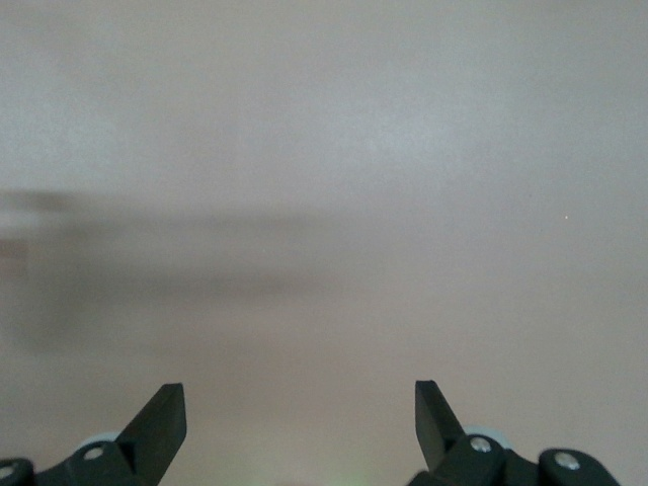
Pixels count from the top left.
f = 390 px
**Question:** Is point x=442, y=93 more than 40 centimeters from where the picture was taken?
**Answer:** yes

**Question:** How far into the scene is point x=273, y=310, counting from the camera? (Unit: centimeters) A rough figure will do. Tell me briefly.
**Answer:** Point x=273, y=310 lies at roughly 64 centimeters from the camera.

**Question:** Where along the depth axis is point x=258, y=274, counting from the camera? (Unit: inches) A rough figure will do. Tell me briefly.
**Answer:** In camera coordinates, point x=258, y=274 has a depth of 25 inches.

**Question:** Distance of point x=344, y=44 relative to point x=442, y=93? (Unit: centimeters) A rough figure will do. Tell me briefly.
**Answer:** The distance separating point x=442, y=93 and point x=344, y=44 is roughly 16 centimeters.

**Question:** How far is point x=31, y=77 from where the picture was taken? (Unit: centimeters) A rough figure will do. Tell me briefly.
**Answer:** Measured from the camera, point x=31, y=77 is 57 centimeters away.

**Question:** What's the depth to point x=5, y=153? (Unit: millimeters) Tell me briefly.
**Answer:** The z-distance from the camera to point x=5, y=153 is 594 millimeters.

